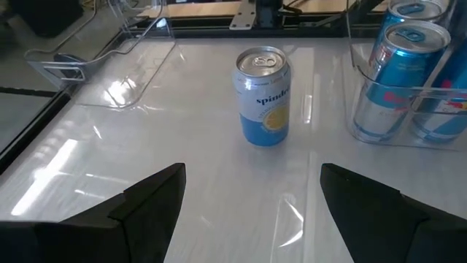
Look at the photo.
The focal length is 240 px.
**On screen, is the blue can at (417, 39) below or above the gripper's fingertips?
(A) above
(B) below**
A

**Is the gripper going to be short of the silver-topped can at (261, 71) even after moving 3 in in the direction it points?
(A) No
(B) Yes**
B

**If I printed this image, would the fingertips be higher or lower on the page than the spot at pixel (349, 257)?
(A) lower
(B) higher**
B

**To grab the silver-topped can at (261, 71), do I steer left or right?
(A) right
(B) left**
A

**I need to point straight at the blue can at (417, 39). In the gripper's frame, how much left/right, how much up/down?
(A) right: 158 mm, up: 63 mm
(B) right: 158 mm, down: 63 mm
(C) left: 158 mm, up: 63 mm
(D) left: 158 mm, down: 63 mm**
A

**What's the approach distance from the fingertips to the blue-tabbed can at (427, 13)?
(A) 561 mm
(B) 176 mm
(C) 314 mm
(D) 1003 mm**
B

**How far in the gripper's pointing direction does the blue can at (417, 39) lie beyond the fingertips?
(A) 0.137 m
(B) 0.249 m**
A

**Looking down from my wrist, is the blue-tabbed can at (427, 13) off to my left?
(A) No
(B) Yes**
A

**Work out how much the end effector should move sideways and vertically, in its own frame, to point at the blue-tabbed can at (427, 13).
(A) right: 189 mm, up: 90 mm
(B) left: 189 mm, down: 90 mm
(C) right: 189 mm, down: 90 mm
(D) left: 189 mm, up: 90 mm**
A

